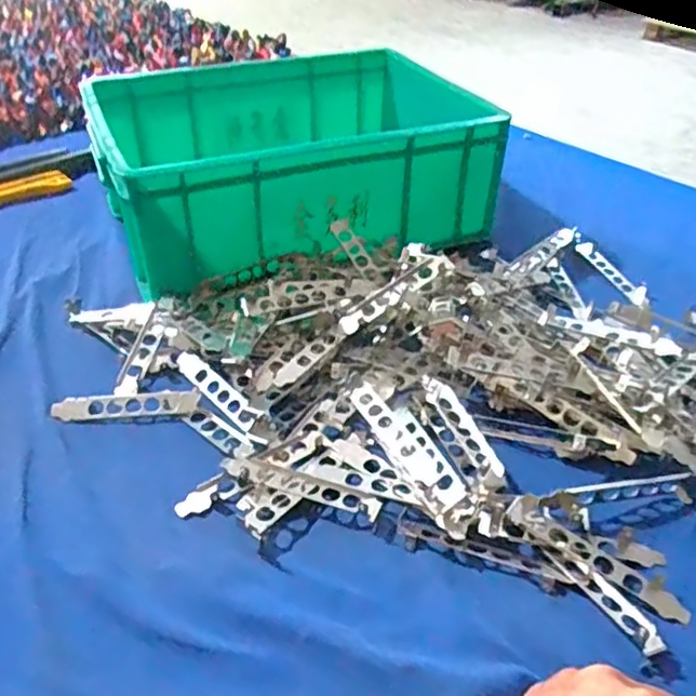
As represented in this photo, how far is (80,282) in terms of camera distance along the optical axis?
73.1cm

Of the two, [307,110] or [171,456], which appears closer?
[171,456]

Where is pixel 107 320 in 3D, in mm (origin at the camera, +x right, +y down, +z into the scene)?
(-227, -26, 651)

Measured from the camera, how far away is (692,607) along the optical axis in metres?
0.421

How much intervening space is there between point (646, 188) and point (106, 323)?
0.719 metres

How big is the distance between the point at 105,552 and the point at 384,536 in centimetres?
18.4

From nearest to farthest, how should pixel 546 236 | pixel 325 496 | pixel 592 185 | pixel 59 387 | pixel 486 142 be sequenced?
1. pixel 325 496
2. pixel 59 387
3. pixel 486 142
4. pixel 546 236
5. pixel 592 185

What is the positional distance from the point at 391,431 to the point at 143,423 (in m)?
0.201

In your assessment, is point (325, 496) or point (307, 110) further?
point (307, 110)

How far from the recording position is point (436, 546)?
453 mm

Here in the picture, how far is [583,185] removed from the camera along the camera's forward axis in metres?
0.916

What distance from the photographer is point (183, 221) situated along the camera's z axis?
0.638m

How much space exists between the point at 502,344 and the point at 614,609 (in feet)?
0.785

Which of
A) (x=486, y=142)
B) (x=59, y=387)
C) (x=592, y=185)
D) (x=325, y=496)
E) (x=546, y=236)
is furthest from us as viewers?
(x=592, y=185)

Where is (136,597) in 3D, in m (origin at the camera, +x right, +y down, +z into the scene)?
(-0.129, 0.152, 0.422)

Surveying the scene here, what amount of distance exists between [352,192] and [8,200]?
1.567 feet

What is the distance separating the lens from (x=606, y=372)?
1.830 ft

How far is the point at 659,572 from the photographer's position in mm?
437

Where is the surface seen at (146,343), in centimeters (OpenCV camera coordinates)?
(-18.1, -0.4, 61.9)

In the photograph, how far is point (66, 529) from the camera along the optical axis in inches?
18.57

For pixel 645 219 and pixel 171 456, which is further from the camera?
pixel 645 219

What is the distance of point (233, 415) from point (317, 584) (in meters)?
0.165

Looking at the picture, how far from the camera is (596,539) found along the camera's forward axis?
45.6 cm
